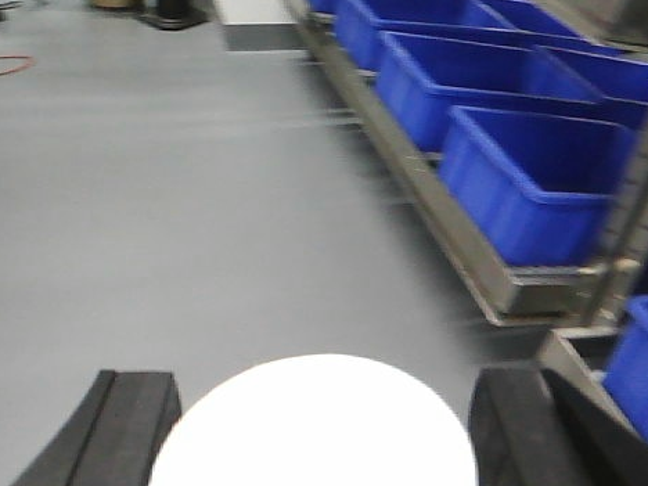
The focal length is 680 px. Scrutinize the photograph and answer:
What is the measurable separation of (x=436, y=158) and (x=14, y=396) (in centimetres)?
101.7

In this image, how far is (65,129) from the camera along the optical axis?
219.8 cm

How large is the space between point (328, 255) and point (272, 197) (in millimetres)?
300

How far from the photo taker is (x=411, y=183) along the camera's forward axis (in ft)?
5.17

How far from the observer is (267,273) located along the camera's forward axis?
1719 millimetres

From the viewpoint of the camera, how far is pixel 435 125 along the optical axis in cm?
156.9

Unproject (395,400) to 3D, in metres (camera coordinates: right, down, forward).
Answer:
(0.015, 0.033, 0.142)

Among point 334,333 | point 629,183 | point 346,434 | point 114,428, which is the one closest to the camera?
point 114,428

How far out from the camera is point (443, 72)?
1.86 metres

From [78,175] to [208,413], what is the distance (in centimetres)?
200.7

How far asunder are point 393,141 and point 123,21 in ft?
5.81

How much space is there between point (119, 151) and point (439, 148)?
40.76 inches

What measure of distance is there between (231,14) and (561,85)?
1.44m

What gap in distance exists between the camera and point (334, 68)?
2055 millimetres

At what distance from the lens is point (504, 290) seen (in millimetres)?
1258

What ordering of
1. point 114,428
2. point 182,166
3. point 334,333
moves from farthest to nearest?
point 182,166
point 334,333
point 114,428

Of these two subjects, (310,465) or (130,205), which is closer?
(310,465)

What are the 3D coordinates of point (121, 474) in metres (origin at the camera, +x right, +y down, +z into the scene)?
(-0.029, 0.033, 0.099)

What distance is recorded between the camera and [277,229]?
187.1 cm

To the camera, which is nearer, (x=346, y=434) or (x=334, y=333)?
(x=346, y=434)

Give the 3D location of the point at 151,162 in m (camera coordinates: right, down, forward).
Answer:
(-0.521, -0.244, 2.082)

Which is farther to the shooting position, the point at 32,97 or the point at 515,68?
the point at 32,97

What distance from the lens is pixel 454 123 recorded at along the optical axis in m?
1.43
